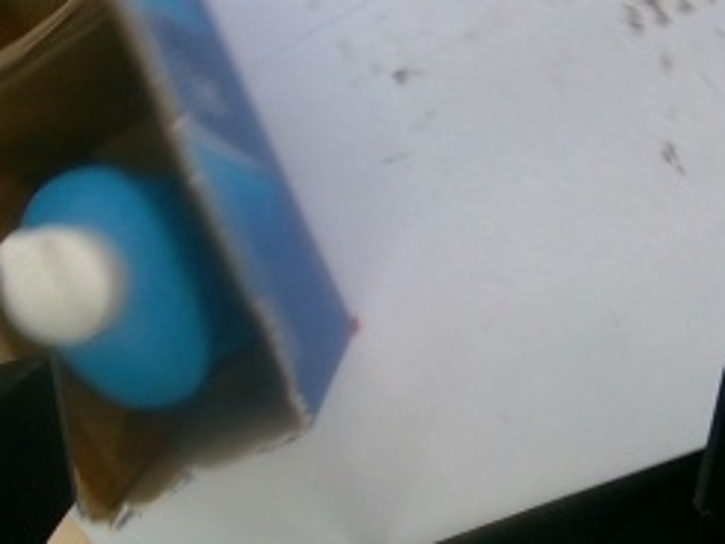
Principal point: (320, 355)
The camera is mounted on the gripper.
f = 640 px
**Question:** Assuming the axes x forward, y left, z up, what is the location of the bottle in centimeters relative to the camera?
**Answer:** [18.6, 6.0, 2.0]

